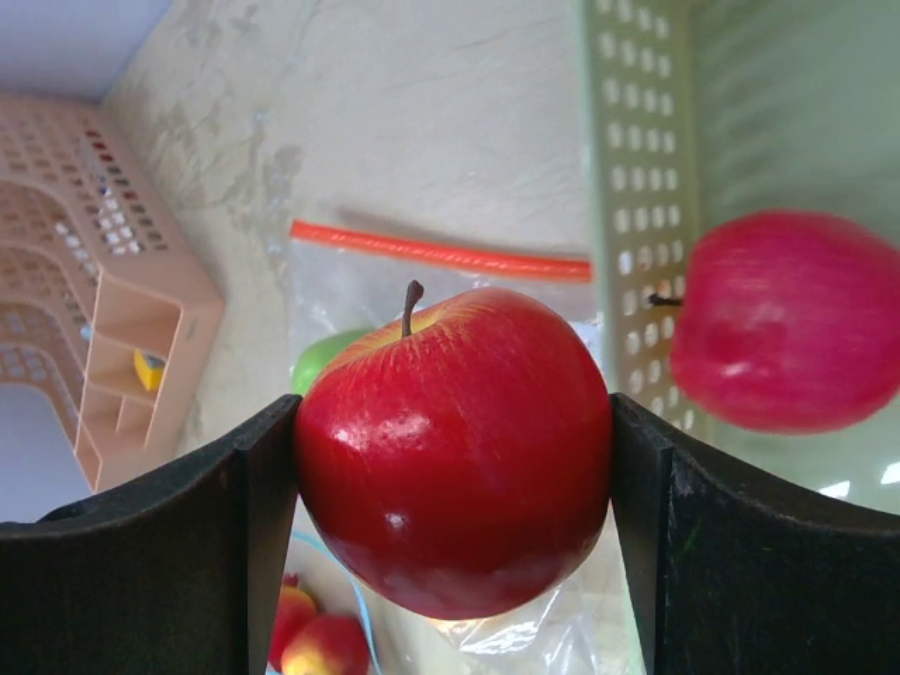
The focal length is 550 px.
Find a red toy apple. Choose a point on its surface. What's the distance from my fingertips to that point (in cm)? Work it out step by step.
Where the fingertips would meet: at (455, 403), depth ≈ 15.0 cm
Red toy apple: at (452, 449), depth ≈ 10.2 cm
Ahead = object depth - fingertip depth = 10.2 - 15.0 = -4.8 cm
Right of the fingertips ≈ 0.0 cm
Down from the fingertips ≈ 0.4 cm
Distance = √(ahead² + right² + down²) = √((-4.8)² + 0.0² + 0.4²) = 4.8 cm
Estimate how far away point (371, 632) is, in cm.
48.4
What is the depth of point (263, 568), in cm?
10.7
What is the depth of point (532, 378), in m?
0.109
